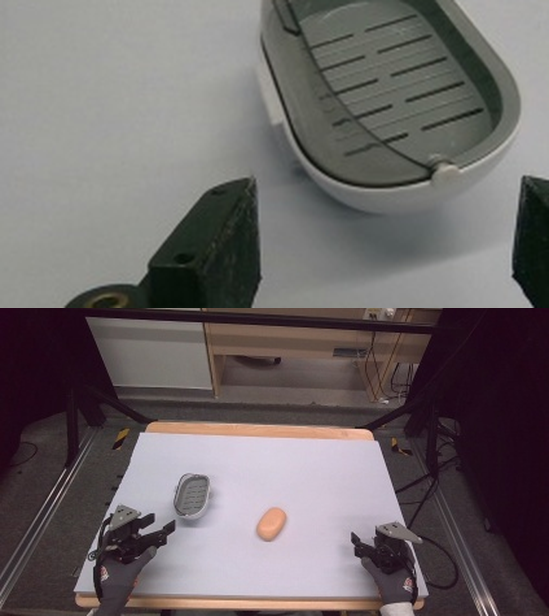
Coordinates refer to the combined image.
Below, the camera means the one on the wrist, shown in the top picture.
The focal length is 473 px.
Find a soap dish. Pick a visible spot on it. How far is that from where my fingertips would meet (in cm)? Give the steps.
Where the fingertips would meet: at (378, 216), depth ≈ 11.4 cm
Soap dish: at (389, 87), depth ≈ 20.0 cm
Ahead = object depth − fingertip depth = 20.0 − 11.4 = 8.6 cm
Right of the fingertips ≈ 1.2 cm
Down from the fingertips ≈ -4.8 cm
Straight-line distance = √(ahead² + right² + down²) = √(8.6² + 1.2² + (-4.8)²) = 9.9 cm
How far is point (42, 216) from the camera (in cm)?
17.9
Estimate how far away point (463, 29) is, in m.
0.20
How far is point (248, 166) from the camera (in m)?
0.21
